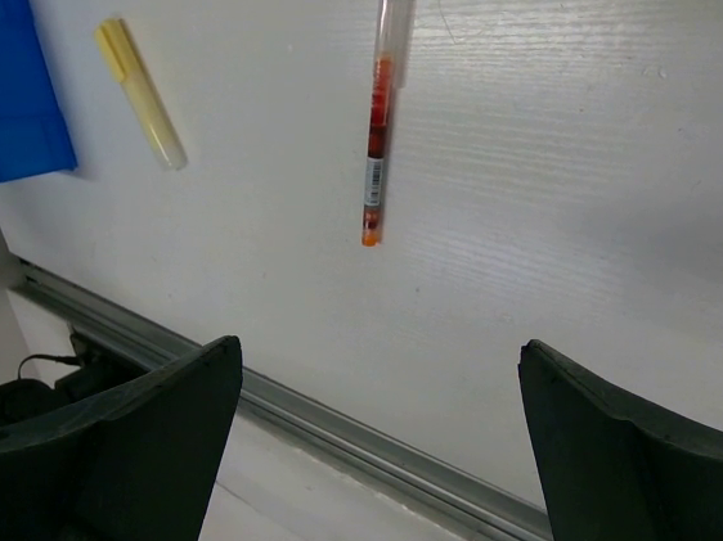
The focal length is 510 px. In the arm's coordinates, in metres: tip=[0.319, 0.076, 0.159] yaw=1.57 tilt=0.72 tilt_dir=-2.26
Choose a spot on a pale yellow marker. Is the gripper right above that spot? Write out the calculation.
Pale yellow marker: at (113, 40)
Going straight down, the gripper lands at: (547, 222)
Offset right in the picture: about -0.342 m
Offset up in the picture: about 0.089 m
Picture right, in the arm's axes = (cos(yaw), sin(yaw)) = (cos(1.57), sin(1.57)) = (0.001, 1.000)
Picture up, in the arm's axes = (-sin(yaw), cos(yaw)) = (-1.000, 0.001)
Move = offset right * picture right + offset up * picture up = -0.342 * (0.001, 1.000) + 0.089 * (-1.000, 0.001) = (-0.089, -0.342) m
New position = tip + move = (0.319, 0.076) + (-0.089, -0.342) = (0.230, -0.266) m
Distance to move = sqrt((-0.089)^2 + (-0.342)^2) = 0.353 m
Lined up (within 0.02 m)? 0.353 >= 0.02, so no
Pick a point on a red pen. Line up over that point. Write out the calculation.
Red pen: at (396, 8)
Going straight down, the gripper lands at: (547, 222)
Offset right in the picture: about -0.090 m
Offset up in the picture: about 0.100 m
Picture right, in the arm's axes = (cos(yaw), sin(yaw)) = (cos(1.57), sin(1.57)) = (0.001, 1.000)
Picture up, in the arm's axes = (-sin(yaw), cos(yaw)) = (-1.000, 0.001)
Move = offset right * picture right + offset up * picture up = -0.090 * (0.001, 1.000) + 0.100 * (-1.000, 0.001) = (-0.100, -0.090) m
New position = tip + move = (0.319, 0.076) + (-0.100, -0.090) = (0.219, -0.014) m
Distance to move = sqrt((-0.100)^2 + (-0.090)^2) = 0.135 m
Lined up to begin with (within 0.02 m)? 0.135 >= 0.02, so no
